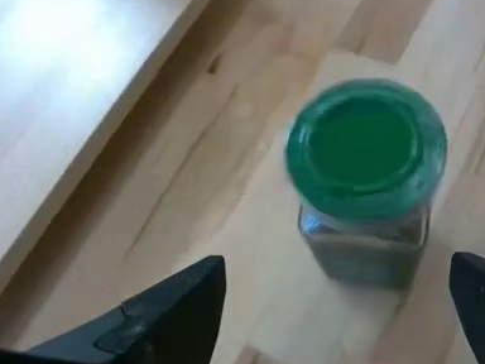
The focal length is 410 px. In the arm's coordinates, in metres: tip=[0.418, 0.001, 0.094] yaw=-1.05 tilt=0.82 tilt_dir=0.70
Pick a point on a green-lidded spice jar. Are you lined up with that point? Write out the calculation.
Green-lidded spice jar: pixel (368, 161)
Where the gripper would land if lowered vertically: (355, 328)
Offset right in the image: about 0.011 m
Offset up in the image: about 0.027 m
Image right, in the arm's axes = (cos(yaw), sin(yaw)) = (cos(-1.05), sin(-1.05)) = (0.498, -0.867)
Image up, in the arm's axes = (-sin(yaw), cos(yaw)) = (0.867, 0.498)
Move = offset right * image right + offset up * image up = 0.011 * (0.498, -0.867) + 0.027 * (0.867, 0.498) = (0.029, 0.004) m
Target = tip + move = (0.418, 0.001) + (0.029, 0.004) = (0.447, 0.005) m
Length of the move = sqrt(0.029^2 + 0.004^2) = 0.029 m
Lined up (within 0.02 m)? 0.029 >= 0.02, so no
